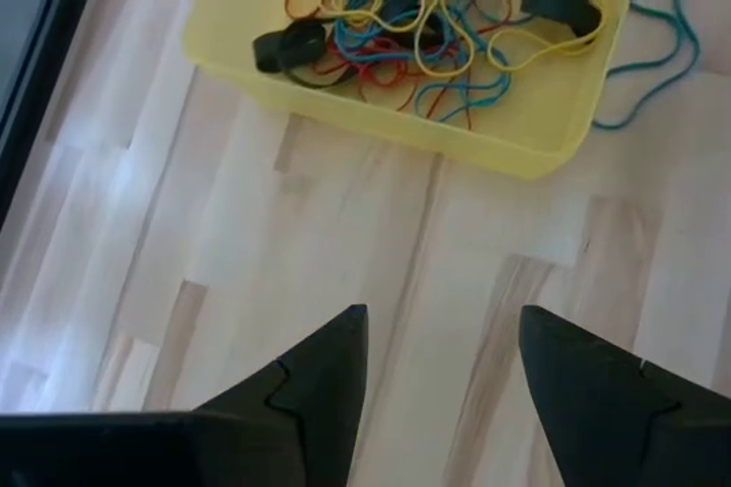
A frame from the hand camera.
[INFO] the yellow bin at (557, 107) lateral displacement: 0.088 meters to the right
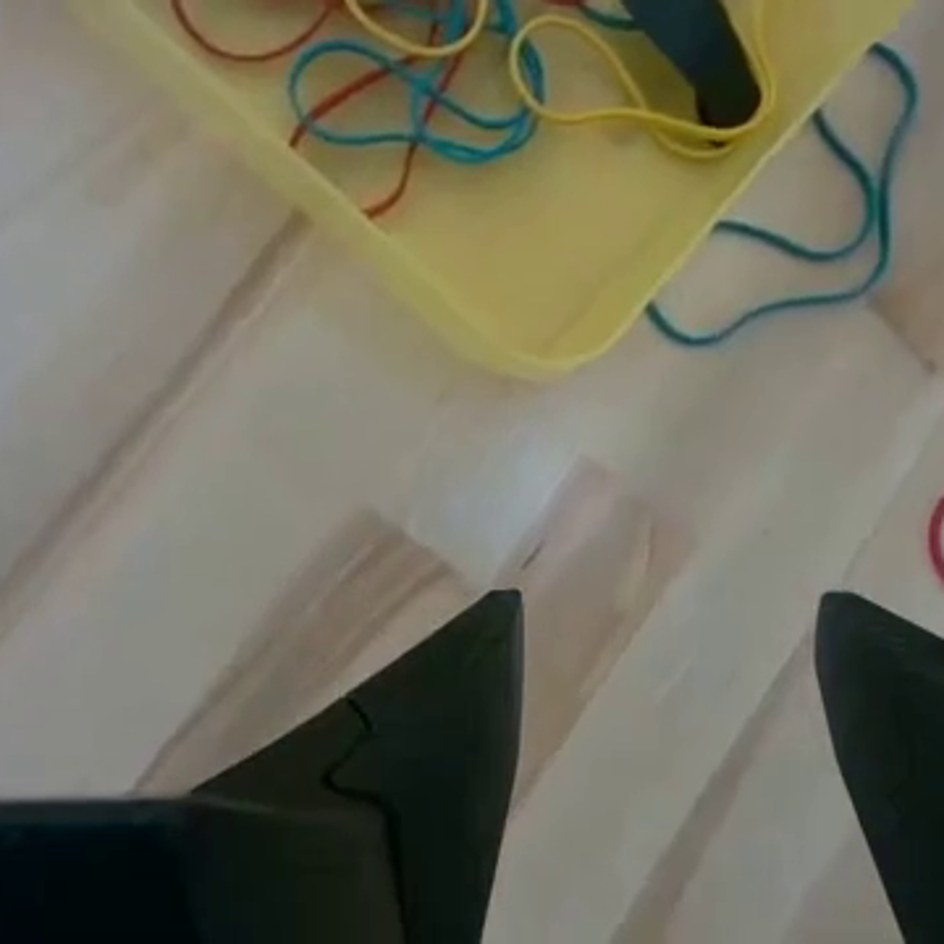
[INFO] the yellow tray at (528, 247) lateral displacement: 0.030 meters to the left
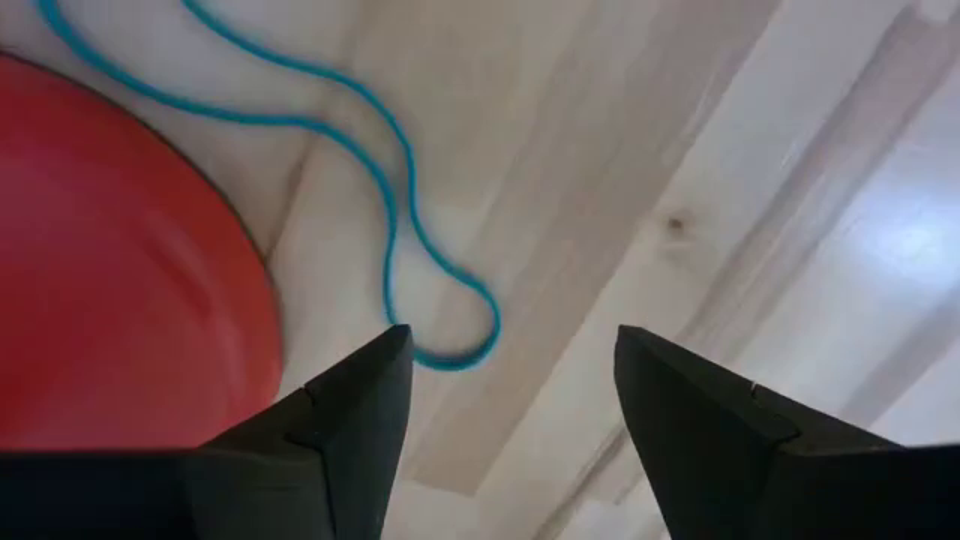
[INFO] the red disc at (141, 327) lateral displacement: 0.090 meters to the left
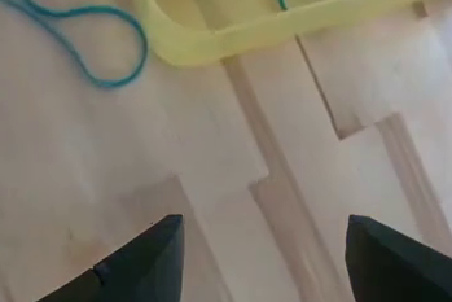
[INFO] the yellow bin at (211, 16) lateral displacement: 0.022 meters to the left
